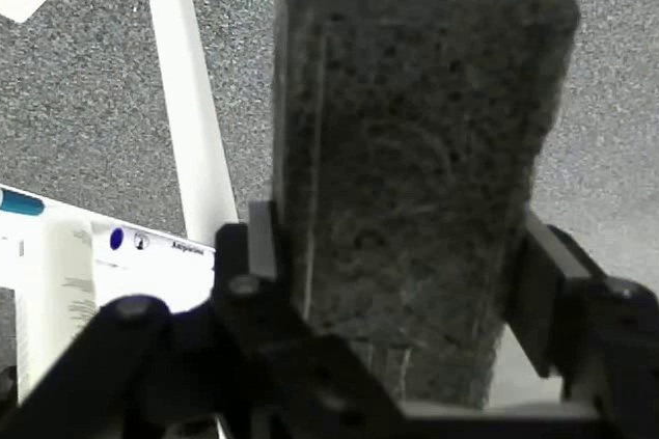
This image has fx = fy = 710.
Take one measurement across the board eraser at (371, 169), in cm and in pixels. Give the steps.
Physical span ≈ 5.2 cm
Opposite edges: (274, 161), (531, 183)
Span in the image = √((531 - 274)² + (183 - 161)²) = 258 px
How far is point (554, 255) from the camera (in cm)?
13.9
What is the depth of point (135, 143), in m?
1.790
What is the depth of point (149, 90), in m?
1.629
